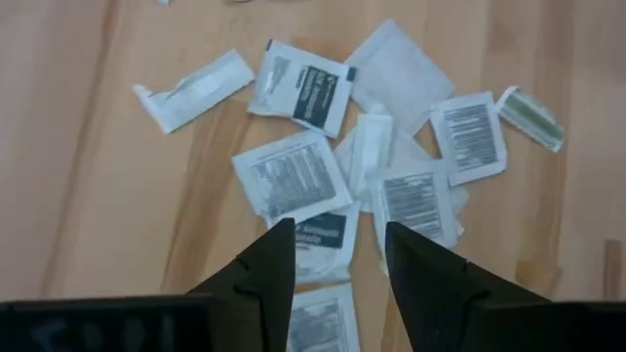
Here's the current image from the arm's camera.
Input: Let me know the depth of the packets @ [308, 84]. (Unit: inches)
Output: About 7.6 inches from the camera.
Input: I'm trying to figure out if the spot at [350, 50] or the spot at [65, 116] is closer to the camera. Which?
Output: The closer one is the spot at [65, 116].
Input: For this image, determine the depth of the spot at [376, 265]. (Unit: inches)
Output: It's about 7.6 inches away.
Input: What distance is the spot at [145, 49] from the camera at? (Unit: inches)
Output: Around 6.9 inches.
